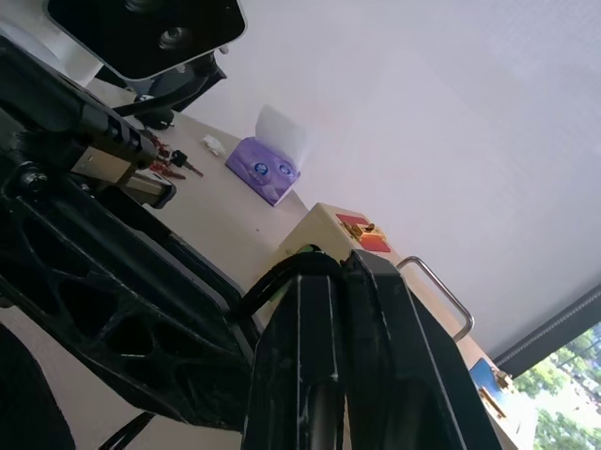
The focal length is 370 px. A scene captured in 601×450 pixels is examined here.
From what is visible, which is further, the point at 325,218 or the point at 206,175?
the point at 206,175

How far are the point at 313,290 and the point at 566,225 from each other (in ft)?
2.939

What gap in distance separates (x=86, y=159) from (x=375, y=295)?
75 mm

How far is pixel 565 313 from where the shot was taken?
31.84 inches

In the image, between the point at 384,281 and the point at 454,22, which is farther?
the point at 454,22

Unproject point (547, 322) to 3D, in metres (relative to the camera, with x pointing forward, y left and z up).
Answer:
(0.825, -0.561, -0.219)

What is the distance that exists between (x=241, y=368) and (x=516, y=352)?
95.6 cm

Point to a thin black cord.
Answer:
(276, 277)

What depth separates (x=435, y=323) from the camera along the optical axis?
0.223 ft

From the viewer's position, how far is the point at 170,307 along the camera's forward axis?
0.249 ft

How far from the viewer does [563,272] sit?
0.791 m

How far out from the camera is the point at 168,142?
0.588m

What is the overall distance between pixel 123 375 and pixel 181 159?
0.499m

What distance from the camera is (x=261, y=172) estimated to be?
0.671 m

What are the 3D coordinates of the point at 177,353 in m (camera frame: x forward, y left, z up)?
(0.077, 0.025, -0.027)

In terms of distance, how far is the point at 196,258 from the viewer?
0.107 m

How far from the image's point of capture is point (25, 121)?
0.080 meters
